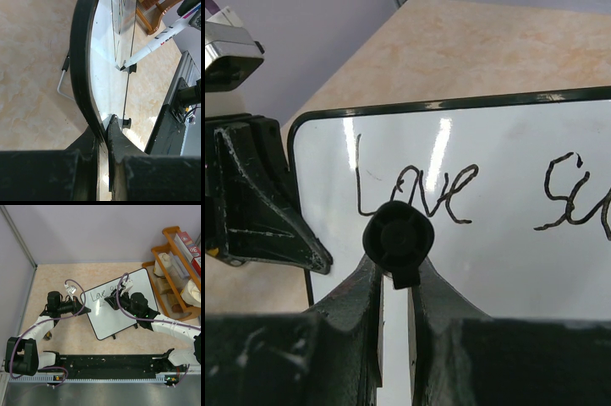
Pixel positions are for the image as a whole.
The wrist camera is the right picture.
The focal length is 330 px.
From the lens, the surface at x=500, y=80 is about forty-nine centimetres away.
From the surface at x=544, y=269 to the surface at x=500, y=80 it is thirty-eight centimetres.
Measured from the camera, the whiteboard seen at x=518, y=287 is eighteen centimetres away.
Of the surface at x=294, y=93 and the surface at x=540, y=113, the camera is closer to the surface at x=540, y=113.
Measured from the camera, the farther of the surface at x=447, y=171 and the surface at x=597, y=157 is the surface at x=447, y=171.
distance from the whiteboard seen at x=518, y=287 to the surface at x=597, y=157 is roughly eight centimetres
The distance from the surface at x=447, y=171 to the surface at x=540, y=113 is six centimetres.
